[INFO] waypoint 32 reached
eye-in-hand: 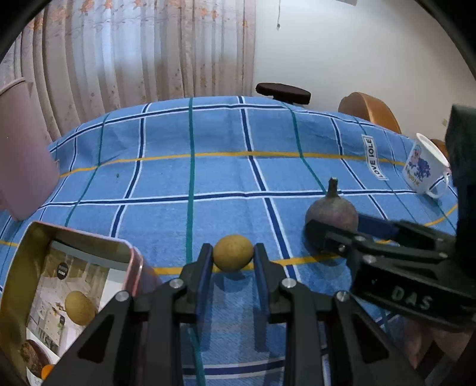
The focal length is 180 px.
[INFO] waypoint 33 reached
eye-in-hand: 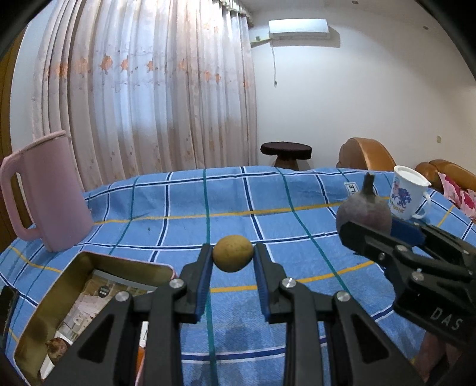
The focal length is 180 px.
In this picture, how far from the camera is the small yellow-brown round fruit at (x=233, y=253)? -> approx. 11 cm
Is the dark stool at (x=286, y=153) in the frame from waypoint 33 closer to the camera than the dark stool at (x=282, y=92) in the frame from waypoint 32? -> no
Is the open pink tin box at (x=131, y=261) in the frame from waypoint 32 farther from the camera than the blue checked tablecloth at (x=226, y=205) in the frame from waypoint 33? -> no
